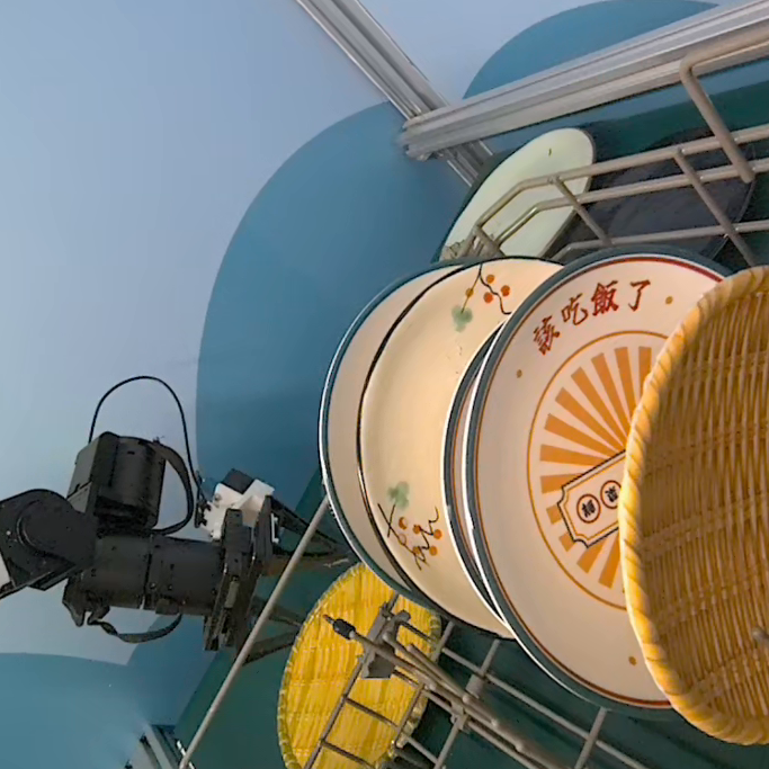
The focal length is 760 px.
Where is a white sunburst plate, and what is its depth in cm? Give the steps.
Location: (553, 395)
Opposite edges: (550, 673), (601, 258)
Apparent size = sqrt((601 - 550)**2 + (673 - 258)**2) = 418 px
True size ~ 17.5 cm
Depth = focal length * true size / apparent size = 760 * 17.5 / 418 = 31.8 cm
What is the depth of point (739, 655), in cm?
30.0
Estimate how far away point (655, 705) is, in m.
0.331
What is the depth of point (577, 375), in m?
0.355
